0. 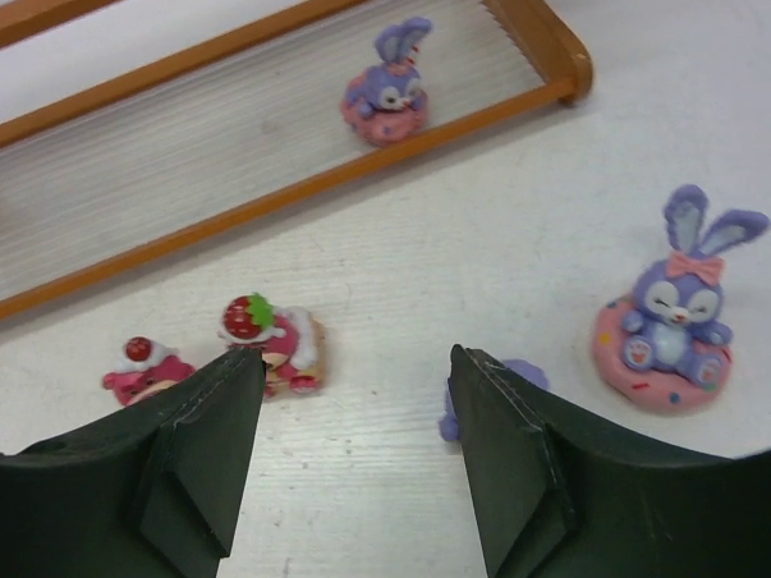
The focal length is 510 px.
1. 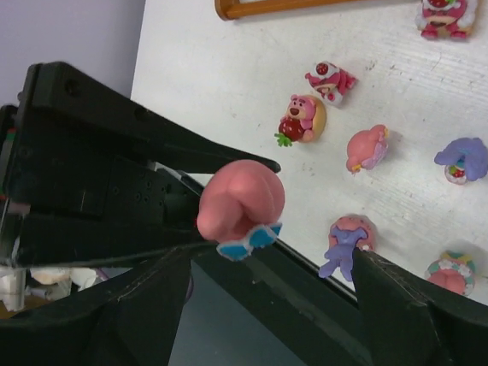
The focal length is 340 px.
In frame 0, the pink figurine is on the left.
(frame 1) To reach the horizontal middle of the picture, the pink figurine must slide left.
